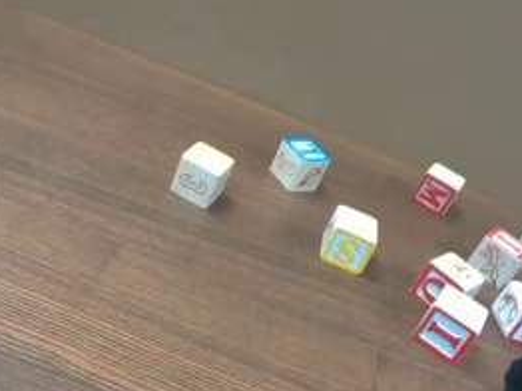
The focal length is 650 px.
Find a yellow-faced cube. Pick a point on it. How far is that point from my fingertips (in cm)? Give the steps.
Where the fingertips would meet: pixel (206, 381), depth ≈ 9.5 cm
Yellow-faced cube: pixel (351, 238), depth ≈ 43.1 cm
Ahead = object depth − fingertip depth = 43.1 − 9.5 = 33.6 cm
Right of the fingertips ≈ 9.3 cm
Down from the fingertips ≈ 2.4 cm
Total distance = √(ahead² + right² + down²) = √(33.6² + 9.3² + 2.4²) = 34.9 cm
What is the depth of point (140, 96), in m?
0.561
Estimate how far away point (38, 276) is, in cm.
34.7
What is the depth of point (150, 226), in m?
0.414
